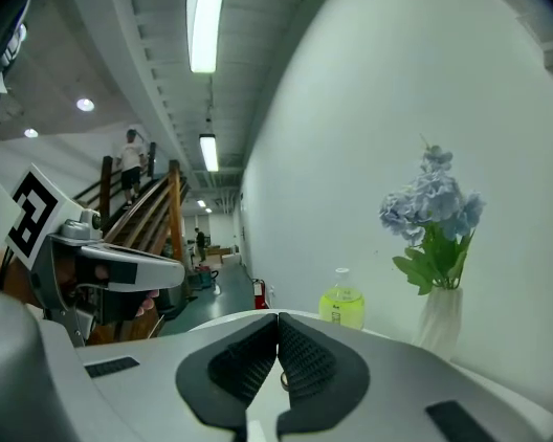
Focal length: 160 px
What depth would a depth sensor at the camera report for the spot at (220, 216)?
[A] 3.9 feet
[B] 14.4 feet
[C] 7.5 feet
B
How far are the spot at (398, 112) and the spot at (235, 293) from each other?
[A] 9.9 feet
[B] 6.0 feet
A
Distance of the spot at (208, 98) from the lens?
[A] 5.2 feet
[B] 8.8 feet
A
How far off is the spot at (235, 293) from whoever took this picture?
[A] 8.7 feet
[B] 4.8 feet
A
